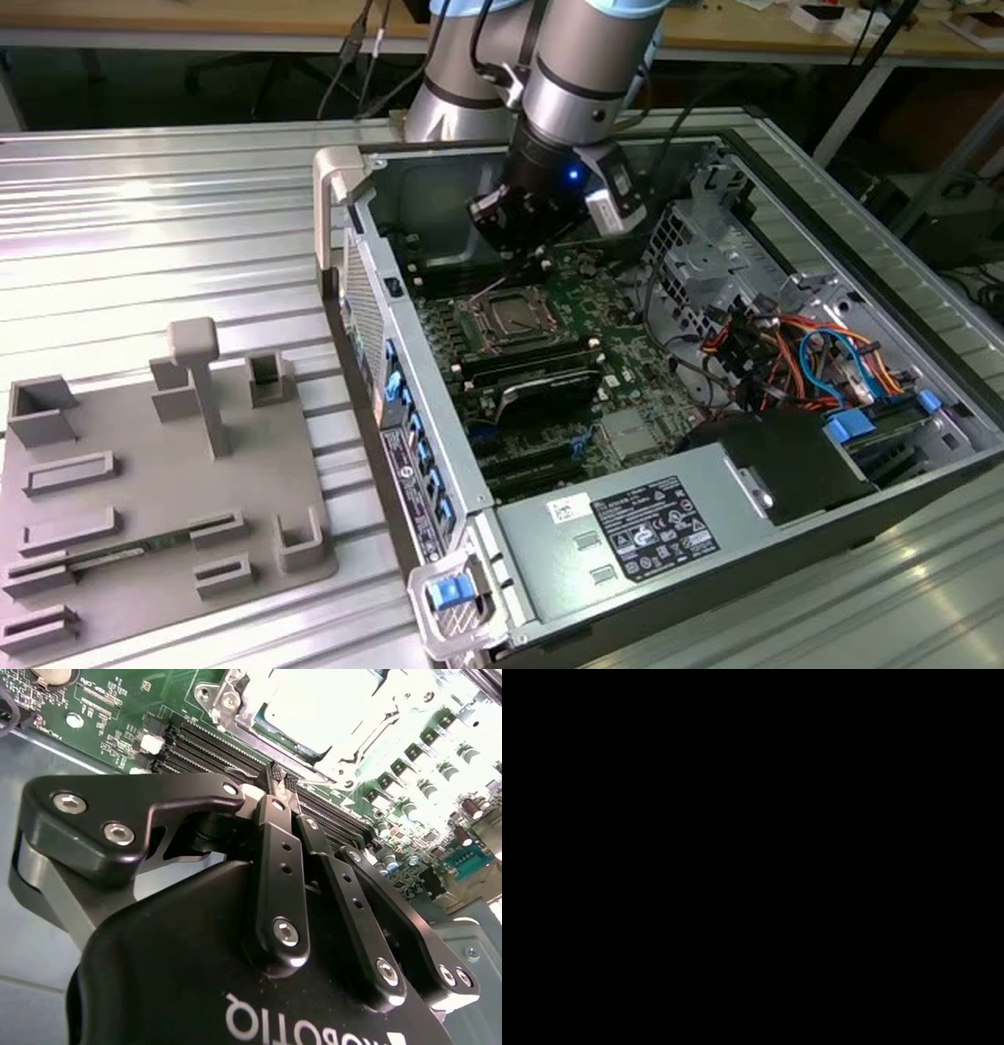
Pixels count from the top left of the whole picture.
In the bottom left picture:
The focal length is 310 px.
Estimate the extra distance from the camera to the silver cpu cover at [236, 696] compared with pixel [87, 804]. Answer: Something like 0.069 metres.
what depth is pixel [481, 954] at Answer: Its depth is about 0.179 metres.
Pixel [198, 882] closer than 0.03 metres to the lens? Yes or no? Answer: No.
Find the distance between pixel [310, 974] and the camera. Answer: Close to 0.074 metres.
